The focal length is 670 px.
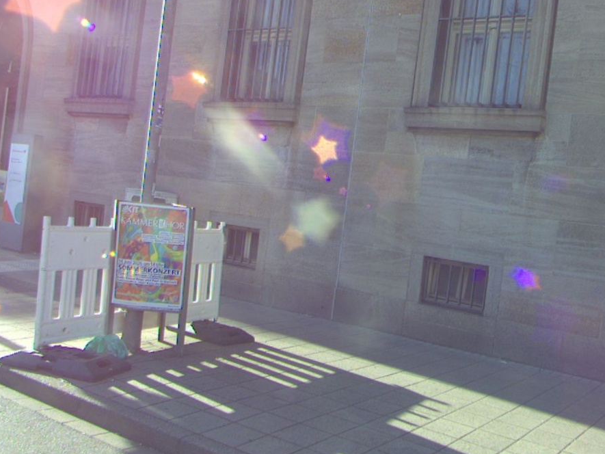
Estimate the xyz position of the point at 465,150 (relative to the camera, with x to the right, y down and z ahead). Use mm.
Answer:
(1836, -826, 7389)

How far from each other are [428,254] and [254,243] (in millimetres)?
2753

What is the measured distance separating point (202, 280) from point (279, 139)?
2.70 meters

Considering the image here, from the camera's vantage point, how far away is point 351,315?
8.22 meters

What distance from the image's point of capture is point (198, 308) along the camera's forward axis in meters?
7.04

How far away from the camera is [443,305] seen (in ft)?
25.1

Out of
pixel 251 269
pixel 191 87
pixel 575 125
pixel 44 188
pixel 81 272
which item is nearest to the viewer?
pixel 81 272

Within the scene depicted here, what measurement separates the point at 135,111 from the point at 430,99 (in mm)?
5293

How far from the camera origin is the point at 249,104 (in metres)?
9.32

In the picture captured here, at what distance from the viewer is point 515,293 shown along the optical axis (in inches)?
273

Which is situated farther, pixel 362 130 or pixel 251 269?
pixel 251 269

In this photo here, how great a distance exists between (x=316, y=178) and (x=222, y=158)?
172 cm

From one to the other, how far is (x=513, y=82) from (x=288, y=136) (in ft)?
10.1

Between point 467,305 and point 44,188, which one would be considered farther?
point 44,188

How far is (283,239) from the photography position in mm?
8993

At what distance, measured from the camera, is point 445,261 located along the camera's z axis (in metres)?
7.80

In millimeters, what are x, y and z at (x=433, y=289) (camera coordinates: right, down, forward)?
(1546, 712, 7826)

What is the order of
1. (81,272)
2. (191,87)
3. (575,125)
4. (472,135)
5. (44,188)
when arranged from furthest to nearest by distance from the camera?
(44,188), (191,87), (472,135), (575,125), (81,272)

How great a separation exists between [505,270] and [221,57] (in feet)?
17.0

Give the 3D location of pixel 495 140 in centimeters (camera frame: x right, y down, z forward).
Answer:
(212, -92, 719)

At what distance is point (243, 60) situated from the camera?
968cm

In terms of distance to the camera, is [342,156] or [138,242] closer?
[138,242]

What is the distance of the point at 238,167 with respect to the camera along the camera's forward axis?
957 cm
